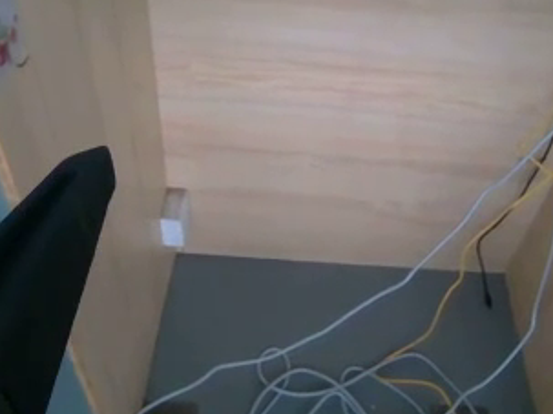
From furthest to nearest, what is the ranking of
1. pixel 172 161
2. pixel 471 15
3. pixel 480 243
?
pixel 480 243 > pixel 172 161 > pixel 471 15

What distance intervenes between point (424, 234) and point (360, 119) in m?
0.339

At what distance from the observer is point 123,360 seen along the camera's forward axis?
3.069 feet

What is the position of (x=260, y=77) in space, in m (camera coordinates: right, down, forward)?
(-0.026, -0.207, 0.980)

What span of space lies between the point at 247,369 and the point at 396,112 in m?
0.549

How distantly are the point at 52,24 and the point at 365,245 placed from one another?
33.84 inches

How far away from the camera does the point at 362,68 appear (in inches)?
37.82

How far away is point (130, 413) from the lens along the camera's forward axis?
101.5 centimetres

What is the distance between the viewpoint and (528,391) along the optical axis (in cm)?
115.9

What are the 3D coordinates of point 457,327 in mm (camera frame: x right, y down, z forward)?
(366, 245, 1230)

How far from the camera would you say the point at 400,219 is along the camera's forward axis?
1219 mm

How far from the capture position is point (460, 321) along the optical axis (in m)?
1.236

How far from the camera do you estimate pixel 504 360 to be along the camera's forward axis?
1.189 meters

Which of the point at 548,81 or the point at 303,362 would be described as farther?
the point at 303,362

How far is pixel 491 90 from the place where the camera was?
98.1 centimetres

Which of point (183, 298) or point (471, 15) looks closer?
point (471, 15)

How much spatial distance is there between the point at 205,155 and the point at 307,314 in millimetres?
384

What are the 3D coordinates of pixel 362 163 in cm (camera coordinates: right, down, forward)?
(15.7, -7.8, 111.1)

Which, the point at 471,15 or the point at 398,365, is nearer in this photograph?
the point at 471,15

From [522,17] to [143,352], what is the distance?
817mm

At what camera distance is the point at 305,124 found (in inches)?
41.29

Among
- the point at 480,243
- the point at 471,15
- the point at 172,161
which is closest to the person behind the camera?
the point at 471,15

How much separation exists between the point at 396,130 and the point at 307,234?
32.0 cm
